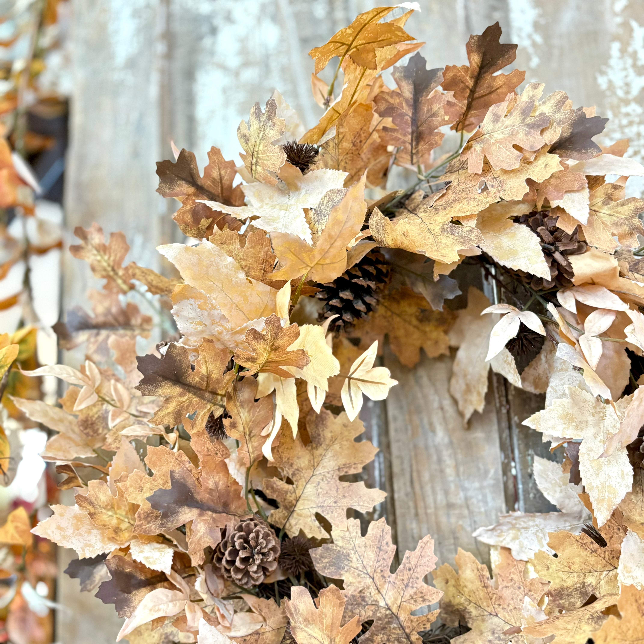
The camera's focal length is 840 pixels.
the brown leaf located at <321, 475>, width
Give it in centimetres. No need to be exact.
7cm
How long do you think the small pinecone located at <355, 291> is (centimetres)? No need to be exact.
5cm
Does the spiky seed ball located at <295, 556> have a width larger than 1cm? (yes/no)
Yes
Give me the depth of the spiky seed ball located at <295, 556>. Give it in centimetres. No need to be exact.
47cm
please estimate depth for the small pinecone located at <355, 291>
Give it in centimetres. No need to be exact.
48cm
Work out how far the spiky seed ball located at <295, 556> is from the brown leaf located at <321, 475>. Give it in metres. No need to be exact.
0.05m
